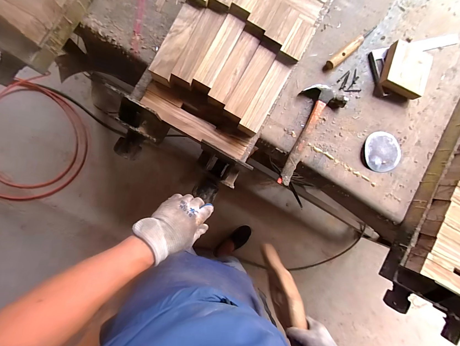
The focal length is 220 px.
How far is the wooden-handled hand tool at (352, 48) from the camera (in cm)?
61.6
